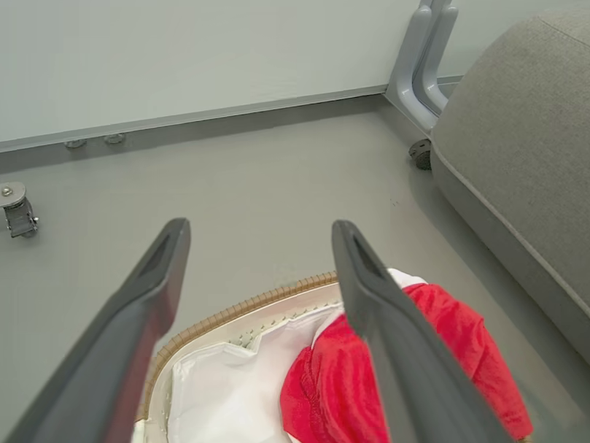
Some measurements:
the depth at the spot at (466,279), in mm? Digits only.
583
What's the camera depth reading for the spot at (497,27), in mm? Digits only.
787
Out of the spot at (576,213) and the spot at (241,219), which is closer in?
spot at (576,213)
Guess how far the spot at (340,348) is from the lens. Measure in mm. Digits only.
359
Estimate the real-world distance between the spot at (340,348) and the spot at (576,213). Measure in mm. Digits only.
303
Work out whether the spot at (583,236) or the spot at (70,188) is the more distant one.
spot at (70,188)
